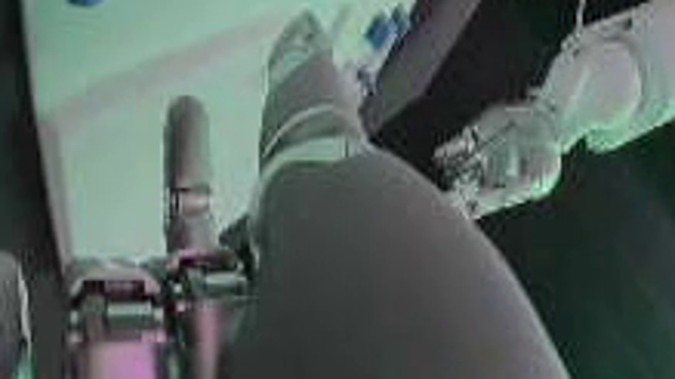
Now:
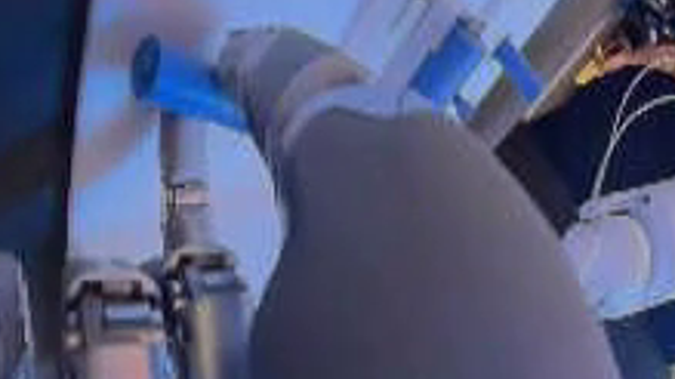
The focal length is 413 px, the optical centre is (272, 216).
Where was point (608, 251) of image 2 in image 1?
[597, 79]
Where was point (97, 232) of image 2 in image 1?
[62, 96]
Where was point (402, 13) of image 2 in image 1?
out of view
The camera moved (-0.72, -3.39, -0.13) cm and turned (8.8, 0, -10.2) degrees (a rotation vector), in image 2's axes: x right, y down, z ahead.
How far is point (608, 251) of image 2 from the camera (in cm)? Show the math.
Match in image 1: (597, 79)
Lens distortion: too large to triangulate
Depth ≈ 34.8 cm
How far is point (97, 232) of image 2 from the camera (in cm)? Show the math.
Match in image 1: (62, 96)
Lens distortion: too large to triangulate
Depth ≈ 15.4 cm
